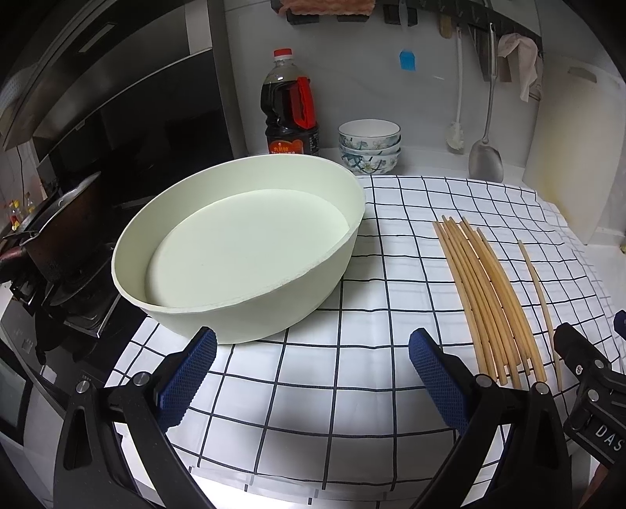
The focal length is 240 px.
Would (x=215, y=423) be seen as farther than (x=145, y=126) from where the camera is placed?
No

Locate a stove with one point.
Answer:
[96, 317]

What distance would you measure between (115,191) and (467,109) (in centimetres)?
90.7

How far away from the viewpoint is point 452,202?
13.71 inches

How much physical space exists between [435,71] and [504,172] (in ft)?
1.024

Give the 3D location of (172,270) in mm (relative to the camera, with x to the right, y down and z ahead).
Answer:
(-167, 10, 250)

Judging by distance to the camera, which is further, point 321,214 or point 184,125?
point 184,125

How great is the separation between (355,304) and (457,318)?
10.6 cm

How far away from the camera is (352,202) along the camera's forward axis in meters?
0.257

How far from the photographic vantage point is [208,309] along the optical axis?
0.448 ft

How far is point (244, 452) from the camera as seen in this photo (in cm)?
12.7

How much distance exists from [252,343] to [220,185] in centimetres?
26.2

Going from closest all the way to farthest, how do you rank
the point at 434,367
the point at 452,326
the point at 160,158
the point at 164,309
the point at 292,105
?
the point at 434,367 → the point at 164,309 → the point at 452,326 → the point at 292,105 → the point at 160,158

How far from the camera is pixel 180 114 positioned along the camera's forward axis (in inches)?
13.96

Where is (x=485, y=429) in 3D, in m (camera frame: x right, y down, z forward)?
(0.048, 0.047, 0.042)

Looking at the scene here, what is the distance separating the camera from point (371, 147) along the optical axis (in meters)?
0.362

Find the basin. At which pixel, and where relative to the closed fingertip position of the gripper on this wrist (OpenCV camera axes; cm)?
(243, 243), offset (-8.2, -5.7, 14.2)

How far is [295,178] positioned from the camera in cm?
34.3

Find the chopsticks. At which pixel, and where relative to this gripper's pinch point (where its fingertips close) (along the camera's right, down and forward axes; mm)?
[485, 298], offset (187, 4, 80)

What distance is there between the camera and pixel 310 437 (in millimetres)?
137
